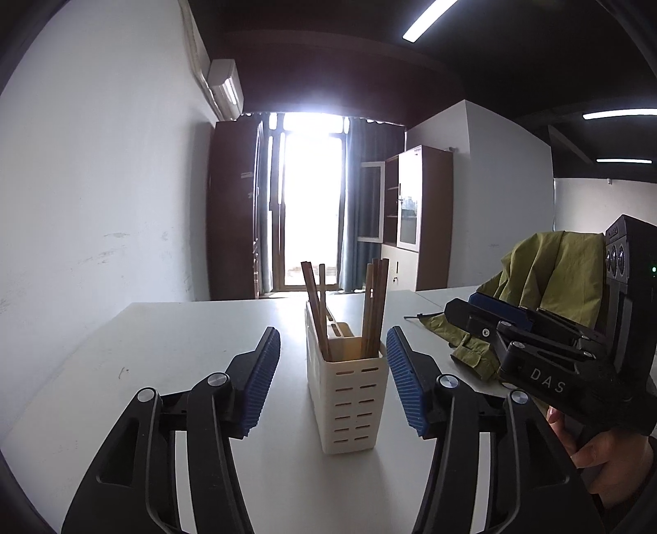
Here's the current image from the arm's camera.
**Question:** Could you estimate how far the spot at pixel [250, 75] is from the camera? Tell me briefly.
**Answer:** Roughly 210.8 cm from the viewpoint.

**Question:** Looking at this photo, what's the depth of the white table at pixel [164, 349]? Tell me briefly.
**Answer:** About 50.5 cm from the camera.

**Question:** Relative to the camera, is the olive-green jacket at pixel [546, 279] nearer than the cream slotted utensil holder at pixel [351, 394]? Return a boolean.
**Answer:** false

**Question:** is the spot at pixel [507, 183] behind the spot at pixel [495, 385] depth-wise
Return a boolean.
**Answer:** true

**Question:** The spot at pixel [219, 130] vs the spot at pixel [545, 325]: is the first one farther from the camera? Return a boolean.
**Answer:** true

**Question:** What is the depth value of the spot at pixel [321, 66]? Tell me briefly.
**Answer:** Estimated at 213.5 cm.

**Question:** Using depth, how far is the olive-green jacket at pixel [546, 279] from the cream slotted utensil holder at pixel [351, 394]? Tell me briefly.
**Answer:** Close to 54.9 cm.

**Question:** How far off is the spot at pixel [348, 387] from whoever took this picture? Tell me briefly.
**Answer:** Estimated at 25.8 cm.

